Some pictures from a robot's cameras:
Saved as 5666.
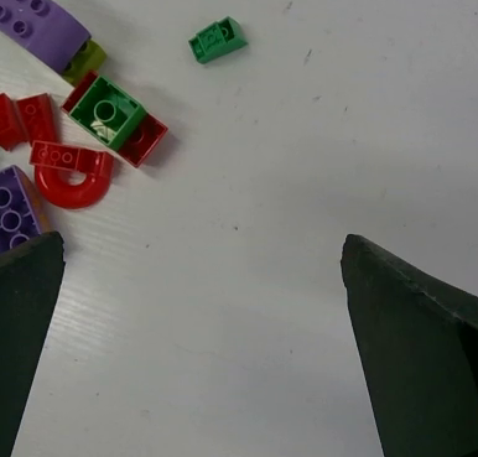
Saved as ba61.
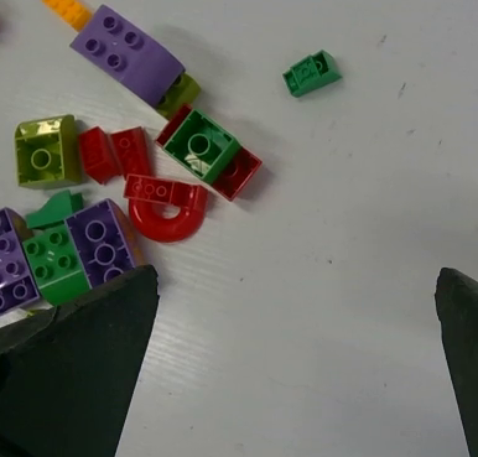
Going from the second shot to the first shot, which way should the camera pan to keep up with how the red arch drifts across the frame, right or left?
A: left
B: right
A: left
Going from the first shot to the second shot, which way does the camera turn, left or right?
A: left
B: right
A: left
